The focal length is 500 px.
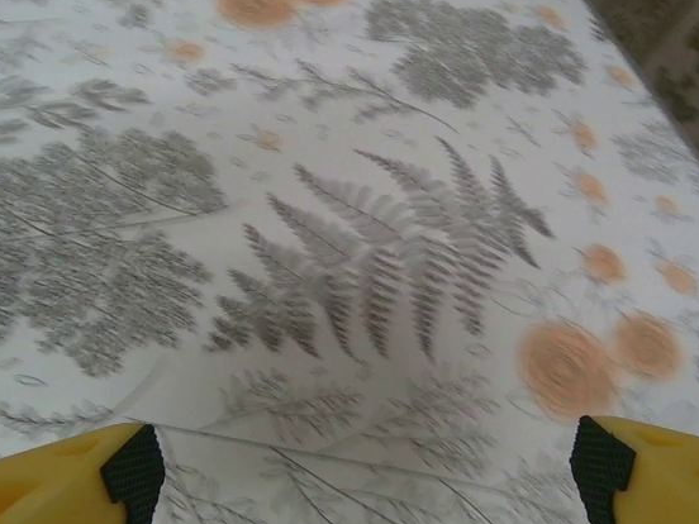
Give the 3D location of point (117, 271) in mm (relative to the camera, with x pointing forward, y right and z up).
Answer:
(185, -86, -3)

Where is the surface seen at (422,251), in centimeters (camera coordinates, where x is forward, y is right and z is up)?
(20.9, 3.1, 0.5)

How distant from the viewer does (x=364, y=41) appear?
26.4cm

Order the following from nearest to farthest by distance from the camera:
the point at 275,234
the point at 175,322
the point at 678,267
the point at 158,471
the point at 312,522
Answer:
1. the point at 158,471
2. the point at 312,522
3. the point at 175,322
4. the point at 275,234
5. the point at 678,267

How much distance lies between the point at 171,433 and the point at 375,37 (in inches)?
8.64

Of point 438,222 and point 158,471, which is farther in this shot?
point 438,222

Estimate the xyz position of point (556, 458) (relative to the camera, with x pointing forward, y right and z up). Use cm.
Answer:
(17.8, 7.5, -7.2)

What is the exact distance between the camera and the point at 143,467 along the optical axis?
0.09 meters

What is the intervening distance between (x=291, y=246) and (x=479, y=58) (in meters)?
0.16

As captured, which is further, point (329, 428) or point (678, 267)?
point (678, 267)

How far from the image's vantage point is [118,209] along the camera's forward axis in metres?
0.20

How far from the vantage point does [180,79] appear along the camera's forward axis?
232 millimetres

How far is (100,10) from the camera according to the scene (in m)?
0.24

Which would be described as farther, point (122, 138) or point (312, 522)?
point (122, 138)

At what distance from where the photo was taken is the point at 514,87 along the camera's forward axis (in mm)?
266

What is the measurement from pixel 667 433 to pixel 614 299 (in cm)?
14.9

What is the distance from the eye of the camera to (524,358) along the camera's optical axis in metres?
0.19

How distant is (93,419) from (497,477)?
13.7 cm

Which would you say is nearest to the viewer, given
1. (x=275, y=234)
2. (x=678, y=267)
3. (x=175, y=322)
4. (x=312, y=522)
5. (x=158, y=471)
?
(x=158, y=471)

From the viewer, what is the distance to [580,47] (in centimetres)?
29.3

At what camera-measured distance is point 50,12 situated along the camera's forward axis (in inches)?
9.41

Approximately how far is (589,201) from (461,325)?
0.10 meters

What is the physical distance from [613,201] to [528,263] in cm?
6.5
